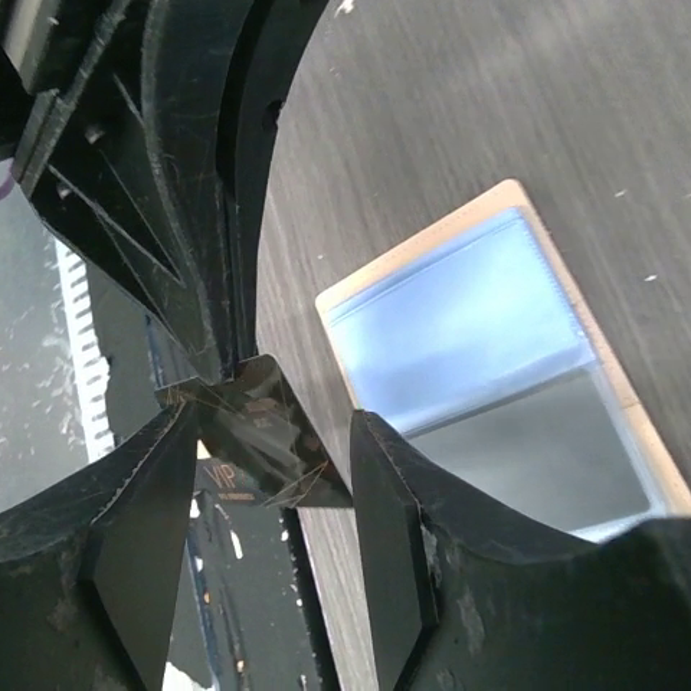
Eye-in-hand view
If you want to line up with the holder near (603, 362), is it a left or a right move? right
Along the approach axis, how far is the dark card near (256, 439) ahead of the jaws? about 0.011 m
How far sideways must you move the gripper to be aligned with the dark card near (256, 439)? 0.004 m to the left
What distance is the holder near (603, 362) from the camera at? about 0.230 m
